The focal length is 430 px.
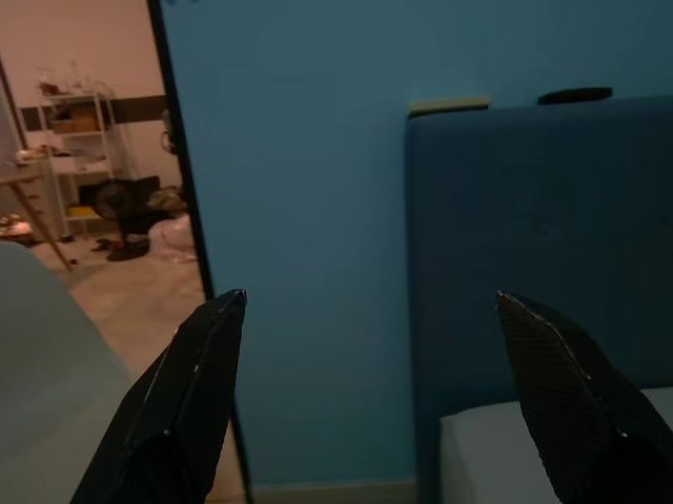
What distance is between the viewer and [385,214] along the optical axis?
2.736 ft

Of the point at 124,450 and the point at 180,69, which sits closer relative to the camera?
the point at 124,450

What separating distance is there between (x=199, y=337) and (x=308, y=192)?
76.0 centimetres

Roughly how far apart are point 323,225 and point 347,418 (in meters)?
0.445

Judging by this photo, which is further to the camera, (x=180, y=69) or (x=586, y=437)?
(x=180, y=69)

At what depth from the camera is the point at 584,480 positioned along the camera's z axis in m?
0.074

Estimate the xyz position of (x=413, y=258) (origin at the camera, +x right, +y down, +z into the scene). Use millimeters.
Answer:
(136, 21, 757)

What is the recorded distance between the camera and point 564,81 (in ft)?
2.617

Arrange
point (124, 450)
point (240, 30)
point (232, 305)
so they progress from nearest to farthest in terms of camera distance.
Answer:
point (124, 450) → point (232, 305) → point (240, 30)

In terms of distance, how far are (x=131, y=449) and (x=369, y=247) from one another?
31.20 inches

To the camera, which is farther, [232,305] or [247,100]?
[247,100]

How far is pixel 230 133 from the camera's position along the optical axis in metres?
0.823

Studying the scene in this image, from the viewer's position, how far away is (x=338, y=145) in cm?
81.3

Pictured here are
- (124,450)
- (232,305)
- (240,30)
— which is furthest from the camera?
(240,30)

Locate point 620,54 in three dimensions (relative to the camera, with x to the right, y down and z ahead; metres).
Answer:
(0.524, -0.356, 0.785)

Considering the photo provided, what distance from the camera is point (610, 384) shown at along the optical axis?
0.245ft

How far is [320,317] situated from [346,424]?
26.8cm

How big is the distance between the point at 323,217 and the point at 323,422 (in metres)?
0.473

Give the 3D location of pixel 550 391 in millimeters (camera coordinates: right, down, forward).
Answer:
(43, 29, 86)

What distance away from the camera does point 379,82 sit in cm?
79.1

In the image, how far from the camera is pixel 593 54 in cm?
78.7

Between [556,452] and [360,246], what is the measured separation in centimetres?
76.9

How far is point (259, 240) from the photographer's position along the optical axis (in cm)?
86.3
